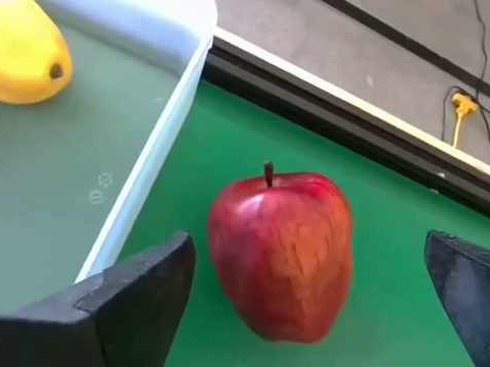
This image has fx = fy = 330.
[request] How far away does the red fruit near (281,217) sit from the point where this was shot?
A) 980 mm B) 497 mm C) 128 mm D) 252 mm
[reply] C) 128 mm
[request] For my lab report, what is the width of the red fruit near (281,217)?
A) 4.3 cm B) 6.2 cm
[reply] B) 6.2 cm
